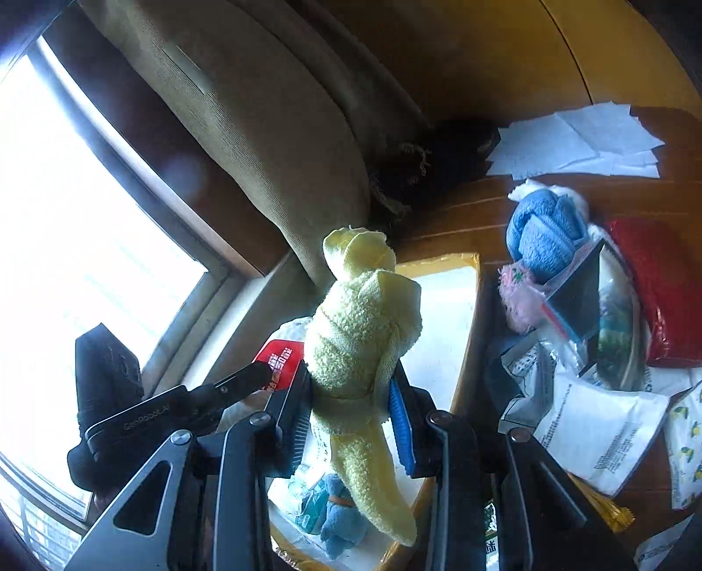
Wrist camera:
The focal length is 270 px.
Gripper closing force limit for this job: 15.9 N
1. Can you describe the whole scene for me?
A black gripper holds a rolled and knotted yellow cloth above a shallow open box with a pale inside. To the right is a clutter of packets, papers, a blue bundle of cloth and a red package. A bright window is on the left, with a brownish curtain beside it.
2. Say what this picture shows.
A gripper is holding up a twisted yellow cloth over a box, with assorted packages and papers lying nearby.
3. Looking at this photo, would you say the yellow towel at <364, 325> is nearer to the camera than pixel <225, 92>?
Yes
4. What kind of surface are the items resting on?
They are on a brown wooden surface next to a window.
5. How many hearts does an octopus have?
An octopus has three hearts.
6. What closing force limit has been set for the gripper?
15.9 N
